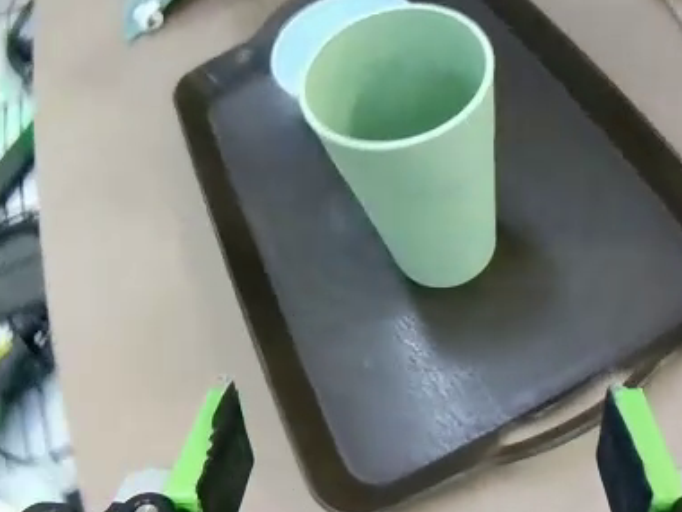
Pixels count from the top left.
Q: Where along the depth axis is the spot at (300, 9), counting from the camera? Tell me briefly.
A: About 515 millimeters.
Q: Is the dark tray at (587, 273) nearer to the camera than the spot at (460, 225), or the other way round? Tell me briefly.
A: That's the spot at (460, 225).
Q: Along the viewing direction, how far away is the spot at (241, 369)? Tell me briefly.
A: That's 413 millimeters.
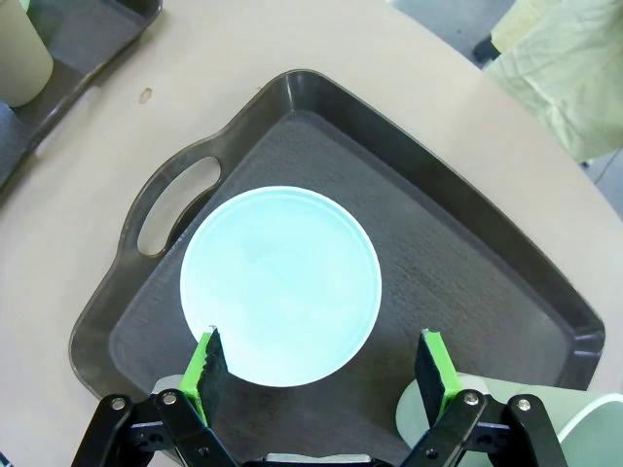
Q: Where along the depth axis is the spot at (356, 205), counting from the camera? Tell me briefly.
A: About 260 millimeters.
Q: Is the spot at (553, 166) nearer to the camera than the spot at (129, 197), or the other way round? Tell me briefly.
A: That's the spot at (129, 197).
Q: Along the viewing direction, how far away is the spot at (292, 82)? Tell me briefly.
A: That's 249 millimeters.
